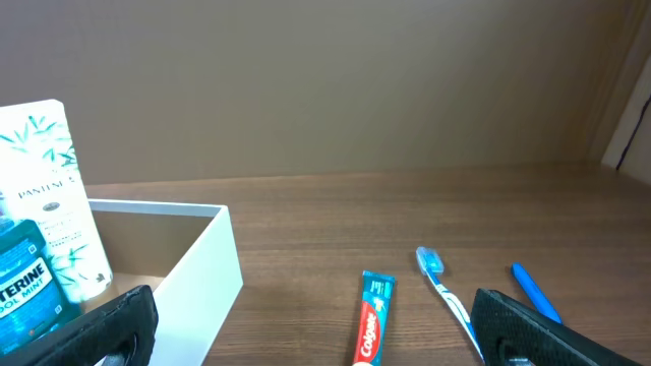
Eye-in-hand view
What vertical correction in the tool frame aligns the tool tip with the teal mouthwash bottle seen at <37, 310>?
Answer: Just 0.133 m down.
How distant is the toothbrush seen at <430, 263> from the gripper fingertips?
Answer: I estimate 0.308 m.
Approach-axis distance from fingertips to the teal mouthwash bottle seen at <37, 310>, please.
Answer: Around 0.123 m forward.
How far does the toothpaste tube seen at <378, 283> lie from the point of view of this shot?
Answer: It's about 0.350 m away.
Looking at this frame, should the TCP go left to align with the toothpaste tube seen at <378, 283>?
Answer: No
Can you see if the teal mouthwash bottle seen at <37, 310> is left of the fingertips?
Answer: Yes
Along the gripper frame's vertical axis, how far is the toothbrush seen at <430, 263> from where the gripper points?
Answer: The up/down move of the end effector in its own frame that lines it up with the toothbrush seen at <430, 263> is 0.167 m down.
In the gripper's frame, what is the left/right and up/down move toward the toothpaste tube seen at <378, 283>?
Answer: It's 0.059 m right and 0.172 m down in the gripper's frame.
